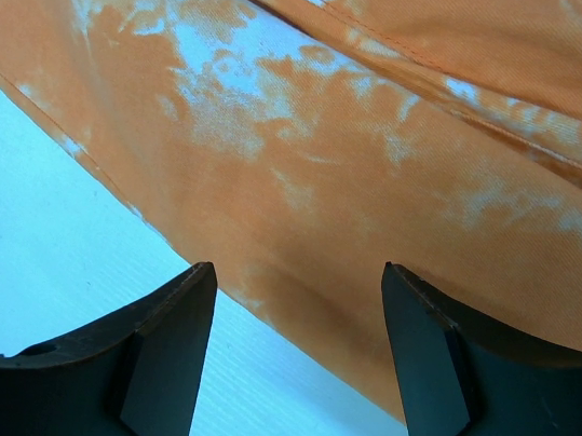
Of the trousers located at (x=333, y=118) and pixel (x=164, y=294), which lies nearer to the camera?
Pixel (x=164, y=294)
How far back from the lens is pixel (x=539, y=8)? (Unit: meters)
0.138 meters
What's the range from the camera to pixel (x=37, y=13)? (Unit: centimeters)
23.1 centimeters
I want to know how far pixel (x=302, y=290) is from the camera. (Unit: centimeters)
18.3 centimeters
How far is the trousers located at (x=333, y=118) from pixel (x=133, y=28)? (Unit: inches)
3.8 inches
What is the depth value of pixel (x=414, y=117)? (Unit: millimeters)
152 millimeters
